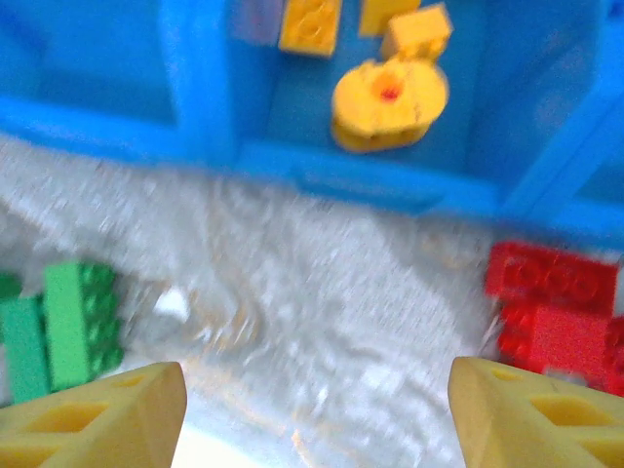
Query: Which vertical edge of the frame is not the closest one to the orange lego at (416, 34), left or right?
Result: left
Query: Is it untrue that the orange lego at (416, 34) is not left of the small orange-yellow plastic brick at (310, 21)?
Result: no
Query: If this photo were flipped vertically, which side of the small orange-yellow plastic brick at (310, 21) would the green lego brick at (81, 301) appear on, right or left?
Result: left
